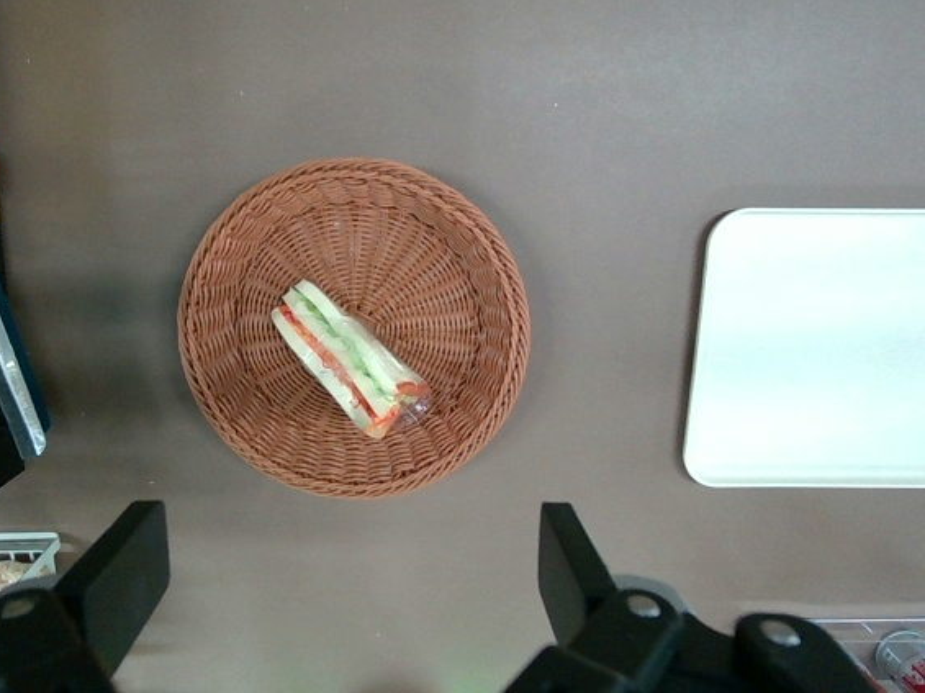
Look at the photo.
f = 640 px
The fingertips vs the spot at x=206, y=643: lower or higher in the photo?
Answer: Higher.
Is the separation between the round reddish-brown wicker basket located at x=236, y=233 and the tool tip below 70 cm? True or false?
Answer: True.
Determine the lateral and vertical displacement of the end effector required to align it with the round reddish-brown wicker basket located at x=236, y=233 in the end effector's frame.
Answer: 12.4 cm left / 5.3 cm up.
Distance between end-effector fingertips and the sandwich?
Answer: 33.0 cm.
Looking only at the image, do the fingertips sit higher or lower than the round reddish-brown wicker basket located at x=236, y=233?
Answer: Lower.
